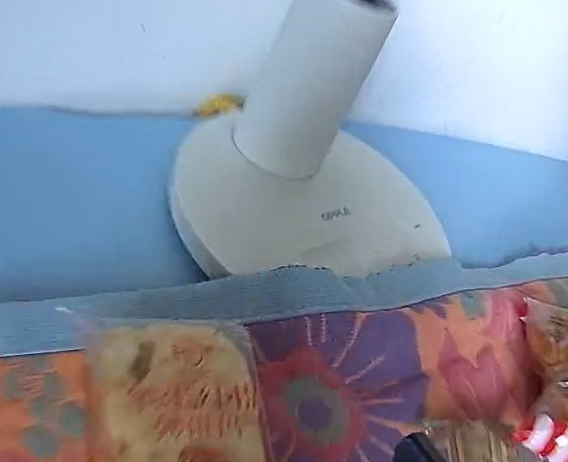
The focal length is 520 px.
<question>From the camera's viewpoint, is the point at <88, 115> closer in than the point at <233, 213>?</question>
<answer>nope</answer>
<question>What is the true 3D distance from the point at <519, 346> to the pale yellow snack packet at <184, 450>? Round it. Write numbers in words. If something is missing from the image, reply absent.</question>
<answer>twenty-one centimetres</answer>
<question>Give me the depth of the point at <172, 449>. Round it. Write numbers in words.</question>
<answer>twelve centimetres</answer>
